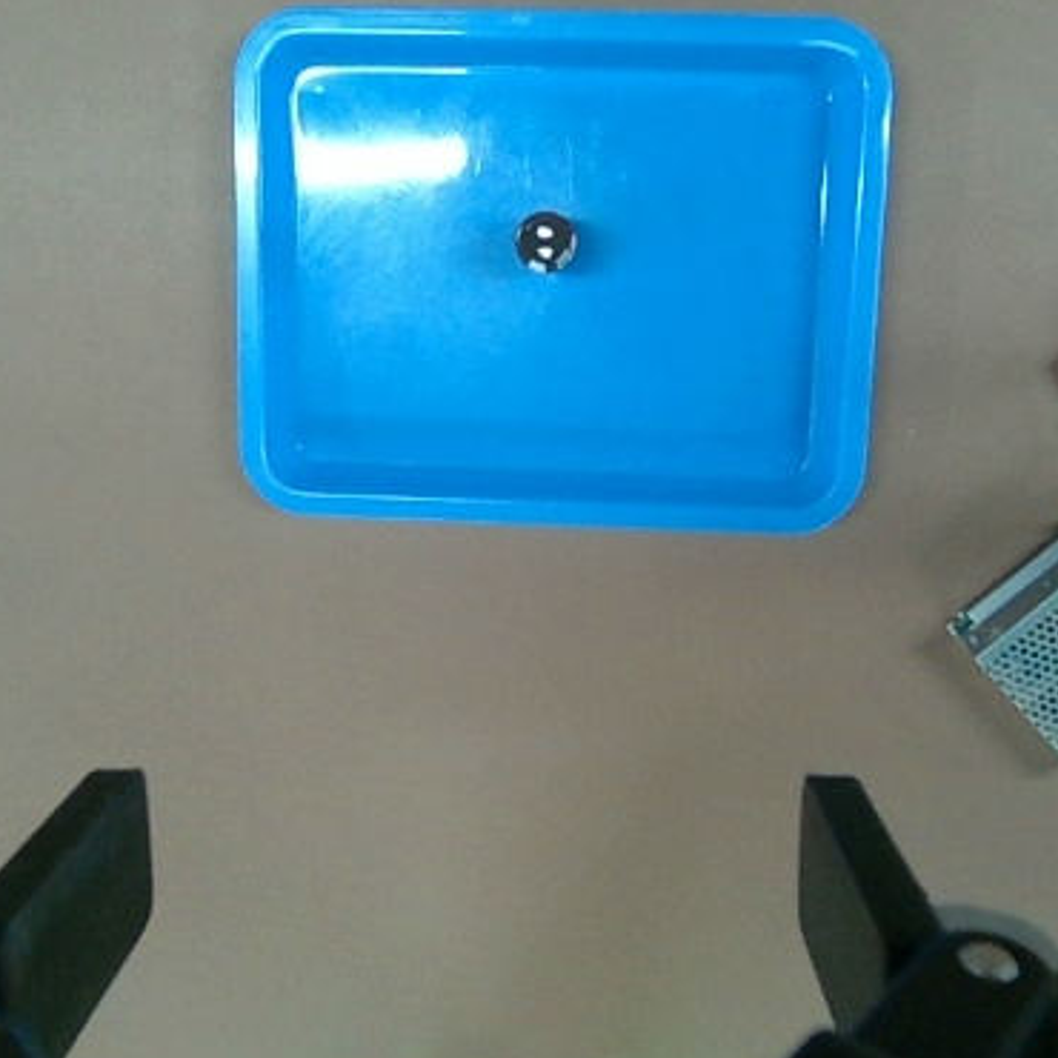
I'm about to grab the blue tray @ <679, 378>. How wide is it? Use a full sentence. Side to side, the width of the blue tray @ <679, 378> is about 13.2 in.
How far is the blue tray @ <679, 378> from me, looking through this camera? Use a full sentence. The distance from the camera to the blue tray @ <679, 378> is 24.0 in.
